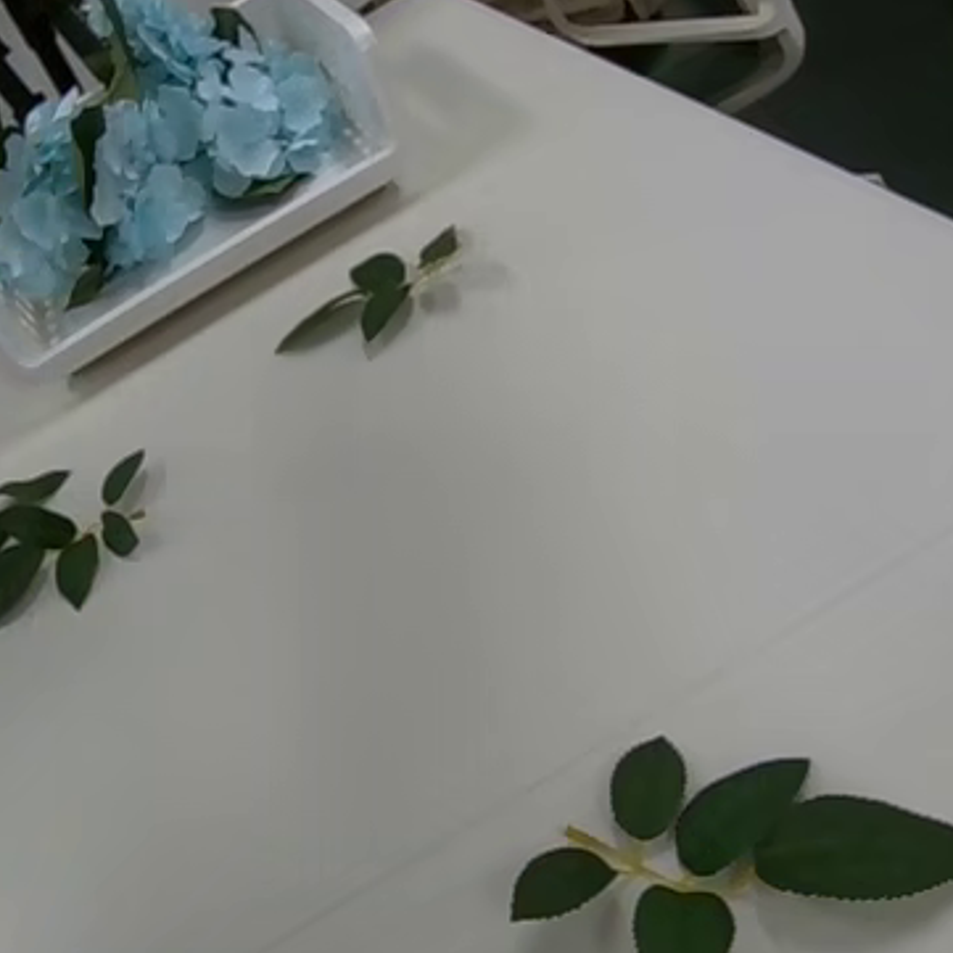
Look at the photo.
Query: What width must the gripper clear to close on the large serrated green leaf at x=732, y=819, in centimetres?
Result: 2.7 cm
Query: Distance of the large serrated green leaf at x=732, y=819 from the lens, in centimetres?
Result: 36.9 cm
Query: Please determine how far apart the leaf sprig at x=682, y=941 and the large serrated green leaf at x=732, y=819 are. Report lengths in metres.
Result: 0.054 m
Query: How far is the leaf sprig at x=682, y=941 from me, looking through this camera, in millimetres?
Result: 333 mm
